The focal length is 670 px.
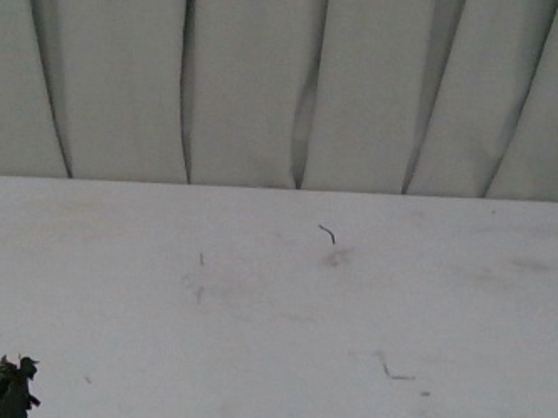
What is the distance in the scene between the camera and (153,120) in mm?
653

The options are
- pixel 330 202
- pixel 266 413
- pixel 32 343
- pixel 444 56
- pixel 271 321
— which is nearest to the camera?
pixel 266 413

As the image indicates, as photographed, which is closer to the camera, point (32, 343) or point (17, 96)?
point (32, 343)

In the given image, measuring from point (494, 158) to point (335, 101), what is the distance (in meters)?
0.18

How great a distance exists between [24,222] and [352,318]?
1.048 ft

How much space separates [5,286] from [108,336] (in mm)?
111

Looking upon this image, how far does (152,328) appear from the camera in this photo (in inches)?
19.95

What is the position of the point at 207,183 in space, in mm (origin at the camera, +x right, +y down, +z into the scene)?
(-76, -26, 708)

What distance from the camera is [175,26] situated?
595 millimetres

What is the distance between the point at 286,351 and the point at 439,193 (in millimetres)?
307

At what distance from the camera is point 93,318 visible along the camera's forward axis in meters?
0.51

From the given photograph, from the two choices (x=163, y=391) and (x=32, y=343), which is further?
(x=32, y=343)

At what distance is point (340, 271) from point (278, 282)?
5.9 centimetres

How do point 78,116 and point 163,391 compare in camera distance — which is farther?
point 78,116

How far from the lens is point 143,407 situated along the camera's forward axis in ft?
1.43

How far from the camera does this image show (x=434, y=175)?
709 mm

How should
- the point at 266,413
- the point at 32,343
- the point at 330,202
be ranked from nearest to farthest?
the point at 266,413
the point at 32,343
the point at 330,202

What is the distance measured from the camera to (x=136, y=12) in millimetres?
586

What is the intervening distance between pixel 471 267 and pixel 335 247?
123 millimetres

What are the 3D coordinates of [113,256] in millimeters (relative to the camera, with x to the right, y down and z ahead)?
(-147, 42, 585)

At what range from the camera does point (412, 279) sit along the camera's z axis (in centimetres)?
59.0

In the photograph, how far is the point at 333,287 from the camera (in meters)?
0.57

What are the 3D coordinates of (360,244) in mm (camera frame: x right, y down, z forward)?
(75, 33, 632)
